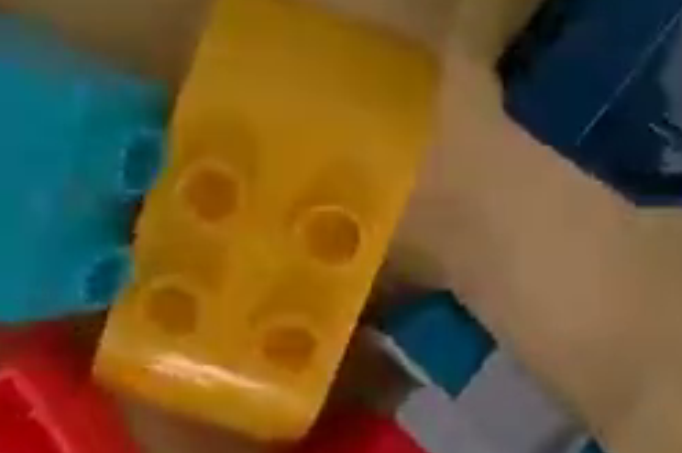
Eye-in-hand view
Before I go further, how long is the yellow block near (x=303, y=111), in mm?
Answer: 58
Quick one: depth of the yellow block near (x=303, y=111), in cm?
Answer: 13.6
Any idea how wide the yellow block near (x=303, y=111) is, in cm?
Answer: 3.1
